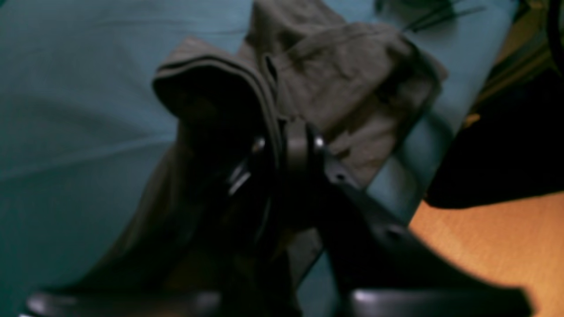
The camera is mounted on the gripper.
Input: Compute the depth of the spot at (141, 159) in camera coordinates.
Output: 0.218 m
Input: Please tell me the depth of the T-shirt located at (352, 75) as seen from the camera.
Output: 0.230 m
Input: Check if the spot at (558, 248) is closer to camera than the spot at (154, 53). (Y/N)
Output: N
Input: distance from camera to the spot at (134, 181)?
Output: 0.212 m
Input: Let me check the distance from the spot at (102, 224) to the T-shirt located at (352, 75).
Output: 0.259 m
Input: Is the spot at (25, 136) more than 0.44 m from where the picture was taken? (Y/N)
Output: N
Input: depth from camera for the spot at (149, 151)
Output: 0.221 m
